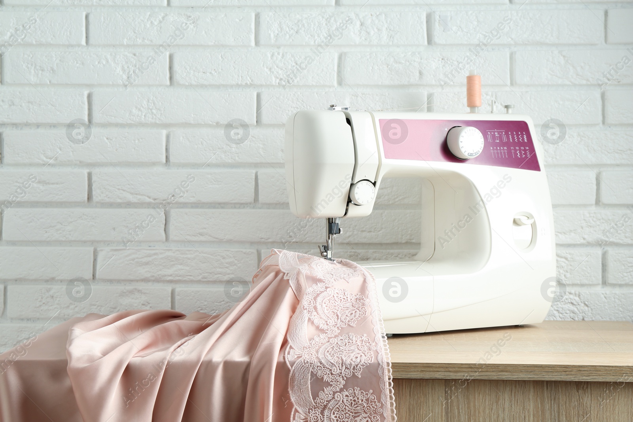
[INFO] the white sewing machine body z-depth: 78.0 cm
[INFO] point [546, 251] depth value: 77.0 cm
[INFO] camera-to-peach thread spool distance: 86.1 cm
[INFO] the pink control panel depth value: 74.5 cm
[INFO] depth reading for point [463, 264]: 76.0 cm
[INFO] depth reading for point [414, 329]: 72.0 cm
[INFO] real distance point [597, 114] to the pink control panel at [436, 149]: 36.9 cm
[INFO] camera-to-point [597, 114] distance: 93.4 cm
